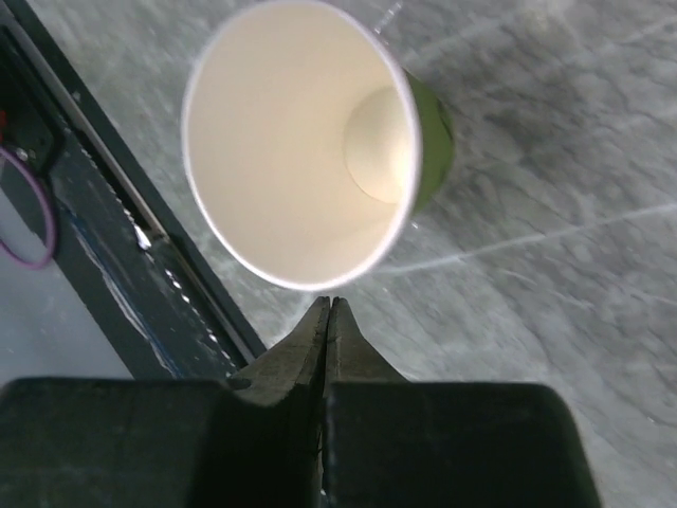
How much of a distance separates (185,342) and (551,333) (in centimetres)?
27.1

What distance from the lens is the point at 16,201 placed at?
40.0 centimetres

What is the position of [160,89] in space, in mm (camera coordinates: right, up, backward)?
(-132, 115, -292)

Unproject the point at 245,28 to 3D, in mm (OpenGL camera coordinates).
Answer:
(-32, 71, -132)

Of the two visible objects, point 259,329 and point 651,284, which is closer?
point 651,284

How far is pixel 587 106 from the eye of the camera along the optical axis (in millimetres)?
184

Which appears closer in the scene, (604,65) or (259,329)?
(604,65)

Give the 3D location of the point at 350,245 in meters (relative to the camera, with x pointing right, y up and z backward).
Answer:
(0.002, 0.003, -0.173)

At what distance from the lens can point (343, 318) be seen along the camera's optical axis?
11.8cm

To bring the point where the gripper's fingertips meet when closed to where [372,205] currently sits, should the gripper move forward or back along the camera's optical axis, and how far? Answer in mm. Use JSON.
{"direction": "forward", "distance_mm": 77}

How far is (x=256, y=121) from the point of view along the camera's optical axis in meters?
0.165

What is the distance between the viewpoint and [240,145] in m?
0.163

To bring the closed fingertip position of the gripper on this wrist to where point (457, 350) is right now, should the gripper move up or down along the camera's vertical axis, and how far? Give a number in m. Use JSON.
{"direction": "down", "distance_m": 0.038}

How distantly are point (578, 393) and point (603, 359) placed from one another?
0.023 metres

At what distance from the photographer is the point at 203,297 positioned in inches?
12.84

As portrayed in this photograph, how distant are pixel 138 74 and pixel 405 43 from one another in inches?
7.96

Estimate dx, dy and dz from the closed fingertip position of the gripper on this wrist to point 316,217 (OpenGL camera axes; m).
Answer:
(-0.008, 0.034, -0.038)

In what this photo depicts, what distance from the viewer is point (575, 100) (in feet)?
0.608

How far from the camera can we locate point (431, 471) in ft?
0.097

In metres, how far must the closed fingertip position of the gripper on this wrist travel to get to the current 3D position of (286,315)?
0.147

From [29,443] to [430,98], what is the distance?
0.188 metres

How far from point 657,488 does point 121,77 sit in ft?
1.380

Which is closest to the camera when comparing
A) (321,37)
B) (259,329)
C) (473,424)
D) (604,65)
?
(473,424)

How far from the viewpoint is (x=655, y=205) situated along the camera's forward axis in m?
0.181

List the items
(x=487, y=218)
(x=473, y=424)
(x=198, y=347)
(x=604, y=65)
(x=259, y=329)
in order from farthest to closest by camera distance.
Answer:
1. (x=198, y=347)
2. (x=259, y=329)
3. (x=487, y=218)
4. (x=604, y=65)
5. (x=473, y=424)

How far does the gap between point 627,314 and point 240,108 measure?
7.75 inches
